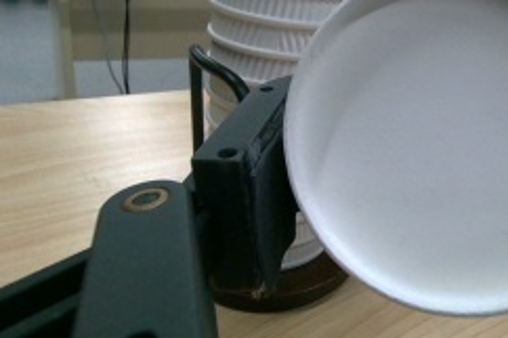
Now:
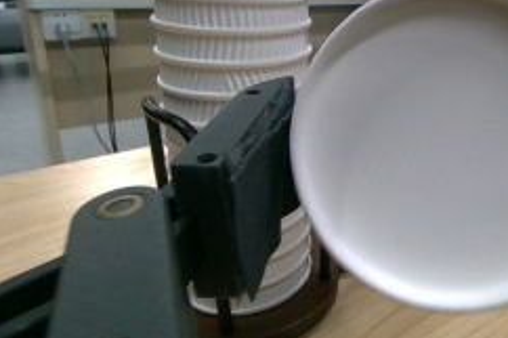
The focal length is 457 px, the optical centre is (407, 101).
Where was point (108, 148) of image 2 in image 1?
[119, 85]
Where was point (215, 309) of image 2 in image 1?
hidden
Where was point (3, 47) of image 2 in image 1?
out of view
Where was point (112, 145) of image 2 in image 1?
[124, 83]
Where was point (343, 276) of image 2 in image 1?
hidden
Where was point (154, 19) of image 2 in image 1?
out of view
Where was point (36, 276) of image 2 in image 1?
on the gripper
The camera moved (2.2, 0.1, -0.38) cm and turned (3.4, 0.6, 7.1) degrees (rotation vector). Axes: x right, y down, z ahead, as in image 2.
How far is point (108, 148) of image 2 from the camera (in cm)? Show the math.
In image 1: (119, 85)
Lens distortion: small
With the camera's turn undone = (119, 85) rotated by (-3.4, -0.6, -7.1) degrees = (114, 148)
Disparity in x = 114 − 108 = 6 px, too small to triangulate
Depth by eye ≈ 141.9 cm
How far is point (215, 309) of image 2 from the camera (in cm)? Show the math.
In image 1: hidden, so can't triangulate
Depth by eye ≈ 24.7 cm
